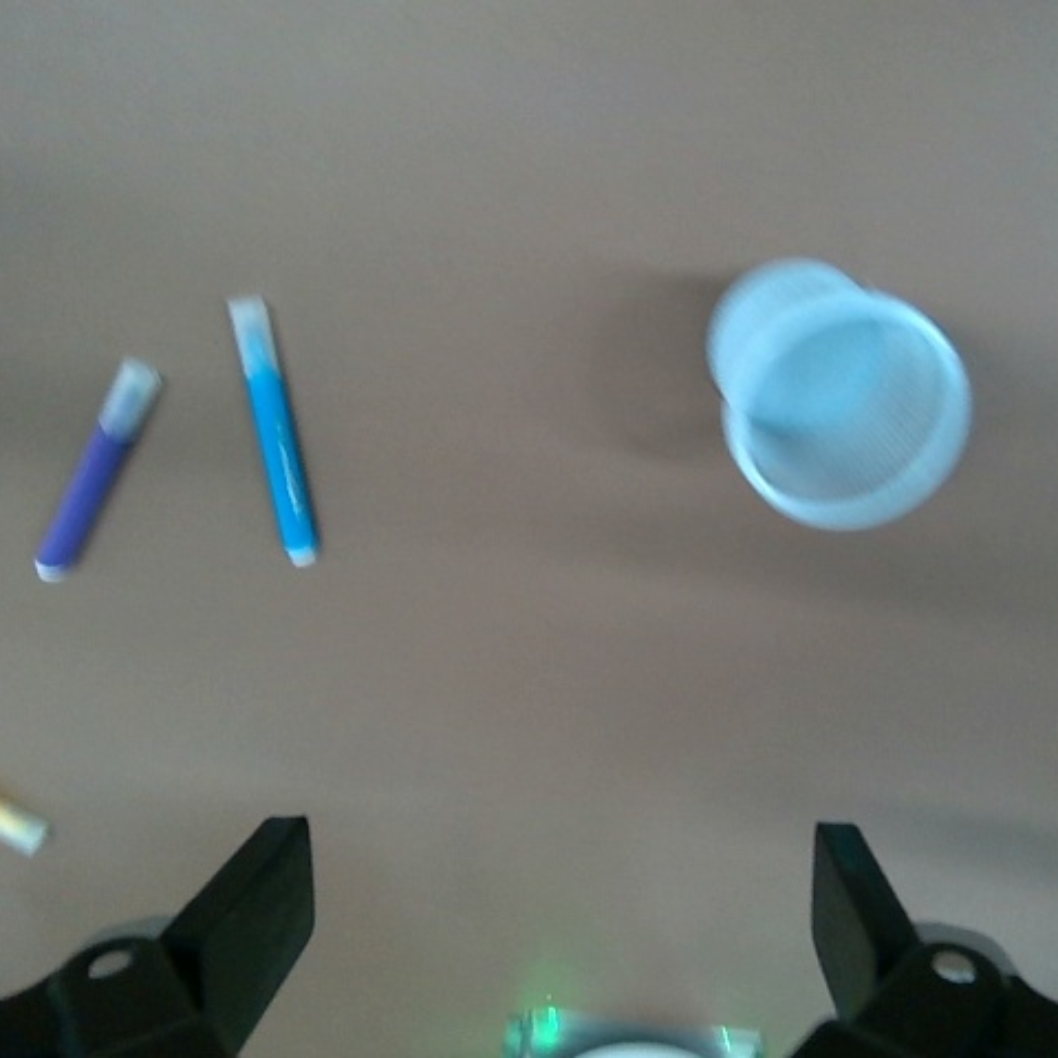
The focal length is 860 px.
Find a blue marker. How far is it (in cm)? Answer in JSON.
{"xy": [250, 309], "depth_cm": 38.8}
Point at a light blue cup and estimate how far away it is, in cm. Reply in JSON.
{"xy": [847, 395], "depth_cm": 41.1}
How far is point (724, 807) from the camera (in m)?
0.53
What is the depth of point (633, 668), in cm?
48.6
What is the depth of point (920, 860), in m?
0.56
